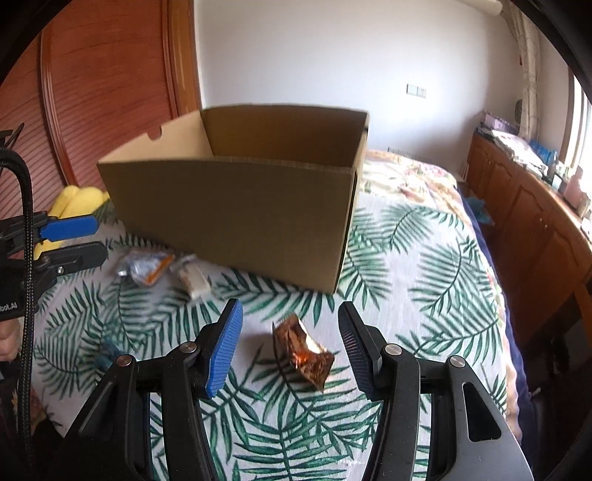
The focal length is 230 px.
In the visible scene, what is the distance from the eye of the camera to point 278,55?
4.584 ft

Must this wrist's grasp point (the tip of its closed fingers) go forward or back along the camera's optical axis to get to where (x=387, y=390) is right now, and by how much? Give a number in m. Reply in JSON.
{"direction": "back", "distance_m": 0.069}

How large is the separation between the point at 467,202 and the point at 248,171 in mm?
1690

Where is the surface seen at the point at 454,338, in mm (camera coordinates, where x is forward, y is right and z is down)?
(159, 153, 87)

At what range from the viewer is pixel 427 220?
0.28 meters

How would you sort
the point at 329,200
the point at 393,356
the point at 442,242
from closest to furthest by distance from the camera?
the point at 393,356, the point at 329,200, the point at 442,242

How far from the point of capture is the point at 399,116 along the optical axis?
4.906 ft

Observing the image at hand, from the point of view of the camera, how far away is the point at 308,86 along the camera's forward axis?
154.8cm

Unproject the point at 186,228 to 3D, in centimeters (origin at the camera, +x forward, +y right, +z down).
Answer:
(21.1, -10.3, -1.7)

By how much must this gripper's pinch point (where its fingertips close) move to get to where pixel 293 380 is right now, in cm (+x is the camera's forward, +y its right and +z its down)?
(2.1, 0.2, 6.4)

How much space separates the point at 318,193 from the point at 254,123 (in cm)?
28.1

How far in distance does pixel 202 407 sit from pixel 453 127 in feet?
7.19

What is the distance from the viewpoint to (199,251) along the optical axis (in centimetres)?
23.1

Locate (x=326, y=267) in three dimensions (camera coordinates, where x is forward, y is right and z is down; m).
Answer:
(0.181, 0.029, 0.018)

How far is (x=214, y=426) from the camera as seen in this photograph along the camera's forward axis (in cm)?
12.0

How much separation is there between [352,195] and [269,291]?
0.403ft

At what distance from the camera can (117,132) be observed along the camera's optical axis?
68.8cm

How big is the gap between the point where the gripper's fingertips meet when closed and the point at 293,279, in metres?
0.08

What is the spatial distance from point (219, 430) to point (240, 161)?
18.8cm

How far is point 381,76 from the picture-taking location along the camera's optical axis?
4.312 ft

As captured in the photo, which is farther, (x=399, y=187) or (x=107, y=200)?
(x=399, y=187)

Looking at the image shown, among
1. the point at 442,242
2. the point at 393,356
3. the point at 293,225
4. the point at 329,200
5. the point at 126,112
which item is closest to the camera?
the point at 393,356

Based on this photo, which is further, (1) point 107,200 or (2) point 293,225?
(1) point 107,200

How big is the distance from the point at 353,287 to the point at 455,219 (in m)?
0.23

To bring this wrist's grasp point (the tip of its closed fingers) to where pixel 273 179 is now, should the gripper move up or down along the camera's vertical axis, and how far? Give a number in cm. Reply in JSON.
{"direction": "up", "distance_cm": 7.8}

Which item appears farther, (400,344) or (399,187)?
(399,187)

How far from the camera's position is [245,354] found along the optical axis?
0.17 meters
